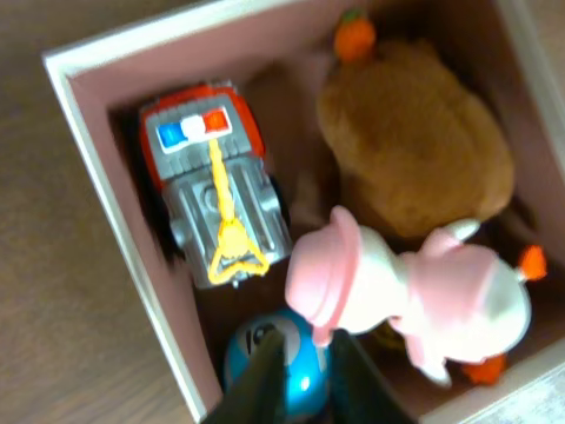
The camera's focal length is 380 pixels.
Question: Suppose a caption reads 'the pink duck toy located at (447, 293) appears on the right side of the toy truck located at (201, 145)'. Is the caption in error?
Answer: no

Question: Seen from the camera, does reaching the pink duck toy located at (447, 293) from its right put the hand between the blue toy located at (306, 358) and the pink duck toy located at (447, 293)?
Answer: no

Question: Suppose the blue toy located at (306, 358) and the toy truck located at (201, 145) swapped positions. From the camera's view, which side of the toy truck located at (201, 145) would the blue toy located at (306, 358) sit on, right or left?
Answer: left

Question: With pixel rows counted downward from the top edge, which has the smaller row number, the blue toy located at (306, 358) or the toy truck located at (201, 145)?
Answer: the toy truck

